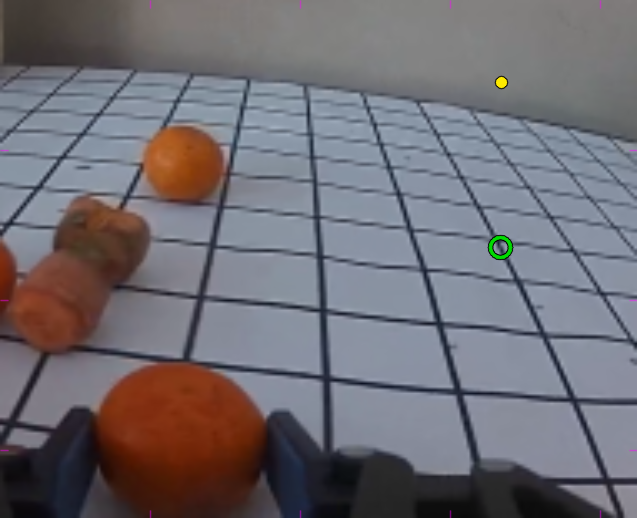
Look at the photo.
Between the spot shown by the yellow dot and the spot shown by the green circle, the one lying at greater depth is the spot shown by the yellow dot.
